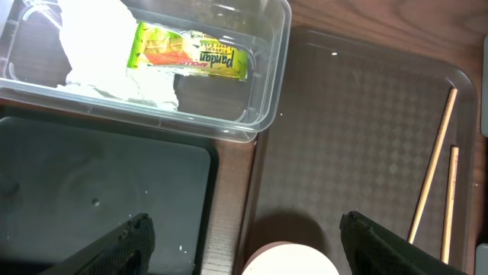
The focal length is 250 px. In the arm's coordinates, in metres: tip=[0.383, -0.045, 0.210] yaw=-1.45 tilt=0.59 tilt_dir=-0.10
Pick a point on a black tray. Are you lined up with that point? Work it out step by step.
Black tray: at (162, 186)
Spot straight below the gripper: (219, 185)
Offset right in the image ≈ -0.070 m
Offset up in the image ≈ -0.002 m
Image right, in the arm's axes = (cos(yaw), sin(yaw)) = (cos(-1.45), sin(-1.45)) = (0.121, -0.993)
Image up, in the arm's axes = (-sin(yaw), cos(yaw)) = (0.993, 0.121)
Move = offset right × image right + offset up × image up = -0.070 × (0.121, -0.993) + (-0.002) × (0.993, 0.121) = (-0.010, 0.069) m
Target = tip + move = (0.383, -0.045) + (-0.010, 0.069) = (0.373, 0.024) m
Length of the move = √((-0.010)² + 0.069²) = 0.070 m
Lined up (within 0.02 m)? 0.070 ≥ 0.02, so no
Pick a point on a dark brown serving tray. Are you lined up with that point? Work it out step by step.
Dark brown serving tray: at (346, 142)
Spot straight below the gripper: (219, 185)
Offset right in the image ≈ 0.169 m
Offset up in the image ≈ 0.056 m
Image right, in the arm's axes = (cos(yaw), sin(yaw)) = (cos(-1.45), sin(-1.45)) = (0.121, -0.993)
Image up, in the arm's axes = (-sin(yaw), cos(yaw)) = (0.993, 0.121)
Move = offset right × image right + offset up × image up = 0.169 × (0.121, -0.993) + 0.056 × (0.993, 0.121) = (0.076, -0.161) m
Target = tip + move = (0.383, -0.045) + (0.076, -0.161) = (0.459, -0.206) m
Length of the move = √(0.076² + (-0.161)²) = 0.178 m
Lined up (within 0.02 m)? 0.178 ≥ 0.02, so no
